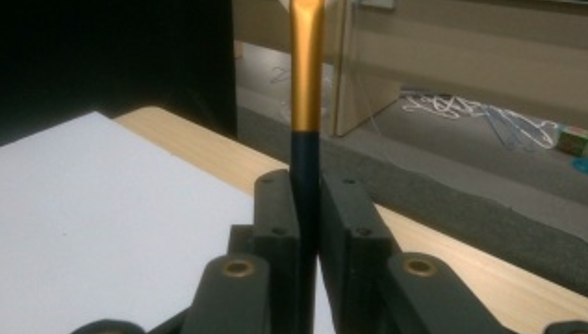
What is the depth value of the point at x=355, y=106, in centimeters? I'd say 190.0 cm.
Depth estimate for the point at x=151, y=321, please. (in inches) Roughly 11.8 in from the viewpoint.
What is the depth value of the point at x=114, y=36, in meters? Its depth is about 0.996 m.
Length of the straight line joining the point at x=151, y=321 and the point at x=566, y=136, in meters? Close to 2.083 m.
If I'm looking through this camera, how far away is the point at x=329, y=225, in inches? The camera is 3.4 in from the point at x=329, y=225.
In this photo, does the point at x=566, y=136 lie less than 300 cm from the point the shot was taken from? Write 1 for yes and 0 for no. 1
